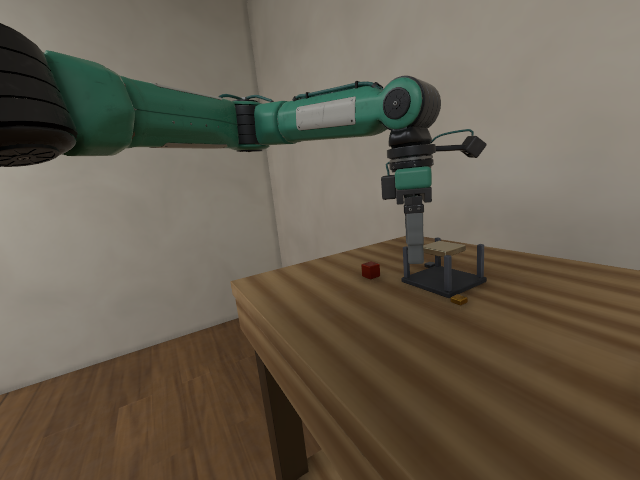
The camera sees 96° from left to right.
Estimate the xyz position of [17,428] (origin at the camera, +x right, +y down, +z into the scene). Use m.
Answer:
(-1.393, 0.868, 1.333)

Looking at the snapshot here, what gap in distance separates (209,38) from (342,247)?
1.605 m

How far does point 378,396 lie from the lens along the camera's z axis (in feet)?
0.791

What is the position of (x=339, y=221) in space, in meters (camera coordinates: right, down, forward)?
(0.099, -0.094, 1.475)

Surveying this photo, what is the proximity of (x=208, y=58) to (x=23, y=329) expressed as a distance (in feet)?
6.297

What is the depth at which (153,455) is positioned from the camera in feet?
3.686

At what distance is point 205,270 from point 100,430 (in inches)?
39.36

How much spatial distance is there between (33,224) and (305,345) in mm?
1972

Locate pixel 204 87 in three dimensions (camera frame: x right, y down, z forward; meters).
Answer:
(-0.750, -0.990, 1.879)

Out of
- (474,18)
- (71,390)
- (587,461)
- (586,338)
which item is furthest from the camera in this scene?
(71,390)

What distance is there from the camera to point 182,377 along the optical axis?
1574 millimetres

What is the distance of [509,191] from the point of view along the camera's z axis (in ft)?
2.463

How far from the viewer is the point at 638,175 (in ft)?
1.800

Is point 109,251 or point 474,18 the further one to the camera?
point 109,251

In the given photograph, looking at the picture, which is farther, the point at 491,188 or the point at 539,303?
the point at 491,188

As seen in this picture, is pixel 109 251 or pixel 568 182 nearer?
pixel 568 182

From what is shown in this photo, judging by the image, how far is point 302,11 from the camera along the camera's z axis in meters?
1.396

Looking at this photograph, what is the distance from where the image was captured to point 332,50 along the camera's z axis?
4.129 ft

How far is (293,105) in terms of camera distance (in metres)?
0.532

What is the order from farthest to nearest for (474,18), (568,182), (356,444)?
(474,18) > (568,182) > (356,444)

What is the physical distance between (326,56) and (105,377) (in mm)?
2063

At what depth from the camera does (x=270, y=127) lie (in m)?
0.562
